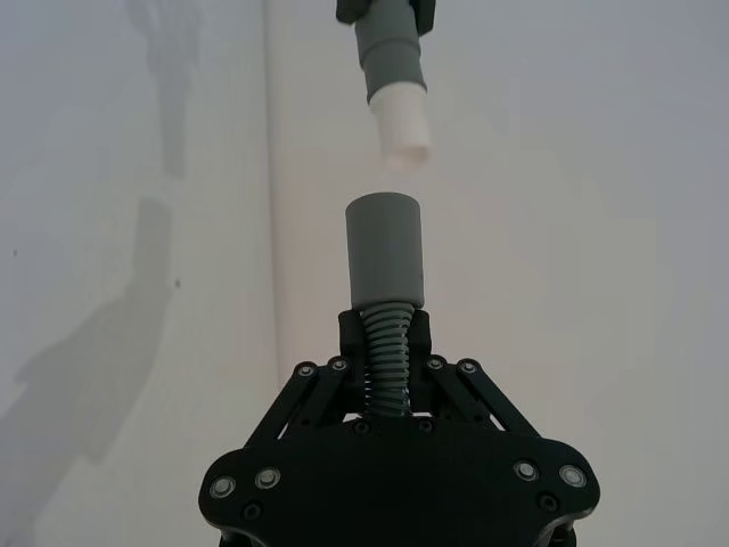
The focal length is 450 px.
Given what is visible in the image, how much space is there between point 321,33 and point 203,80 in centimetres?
24.6

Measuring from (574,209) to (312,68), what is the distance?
330 mm

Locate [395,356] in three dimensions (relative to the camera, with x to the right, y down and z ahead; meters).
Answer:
(0.010, 0.029, 0.156)

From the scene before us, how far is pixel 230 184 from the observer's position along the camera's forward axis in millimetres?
348

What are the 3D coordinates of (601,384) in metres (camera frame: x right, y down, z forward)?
(0.247, 0.117, 0.467)

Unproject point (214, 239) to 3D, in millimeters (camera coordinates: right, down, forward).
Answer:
(-110, -24, 324)

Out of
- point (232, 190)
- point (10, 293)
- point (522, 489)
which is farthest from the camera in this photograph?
point (232, 190)

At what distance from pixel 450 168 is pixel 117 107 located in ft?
1.111

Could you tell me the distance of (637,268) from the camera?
476 millimetres

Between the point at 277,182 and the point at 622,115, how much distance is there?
1.252 ft

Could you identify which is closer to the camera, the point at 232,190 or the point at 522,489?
the point at 522,489

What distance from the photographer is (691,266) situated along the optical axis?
1.553ft

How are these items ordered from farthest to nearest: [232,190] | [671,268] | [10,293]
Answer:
1. [671,268]
2. [232,190]
3. [10,293]

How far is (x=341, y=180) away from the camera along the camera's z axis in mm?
517

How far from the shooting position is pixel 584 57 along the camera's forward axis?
49.0 cm

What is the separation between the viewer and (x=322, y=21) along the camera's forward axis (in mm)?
524

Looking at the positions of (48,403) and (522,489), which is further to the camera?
(48,403)

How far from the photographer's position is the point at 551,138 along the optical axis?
48.5cm

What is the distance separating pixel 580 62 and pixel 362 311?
47.3 cm

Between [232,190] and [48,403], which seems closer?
[48,403]

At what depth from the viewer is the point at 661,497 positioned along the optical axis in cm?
45.8

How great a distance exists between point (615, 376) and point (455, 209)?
0.245 m

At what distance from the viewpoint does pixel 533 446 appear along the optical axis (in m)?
0.113
